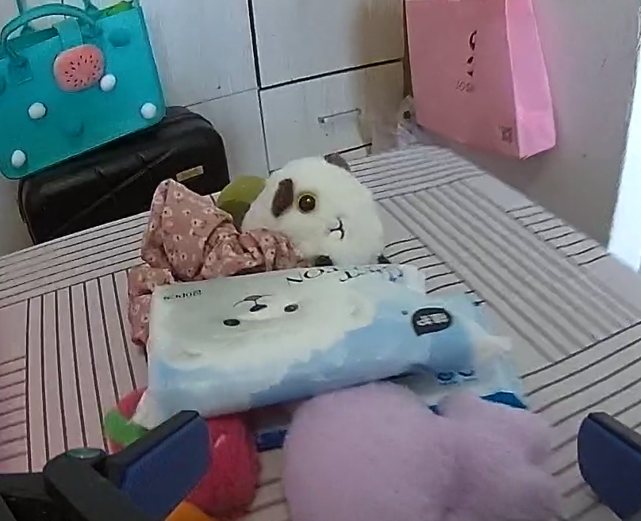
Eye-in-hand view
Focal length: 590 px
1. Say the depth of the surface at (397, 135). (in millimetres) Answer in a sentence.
The camera sees the surface at (397, 135) at a depth of 1270 mm.
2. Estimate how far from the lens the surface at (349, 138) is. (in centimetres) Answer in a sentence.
The surface at (349, 138) appears at a camera distance of 132.2 cm.
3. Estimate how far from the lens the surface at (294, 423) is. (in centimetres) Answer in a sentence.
From where the picture was taken, the surface at (294, 423) is about 21.3 cm away.
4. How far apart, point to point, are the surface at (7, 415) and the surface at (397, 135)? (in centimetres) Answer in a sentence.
From the surface at (7, 415) to the surface at (397, 135) it is 110.9 cm.
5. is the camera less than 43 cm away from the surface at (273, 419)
Yes.
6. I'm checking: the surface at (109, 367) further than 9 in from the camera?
Yes.
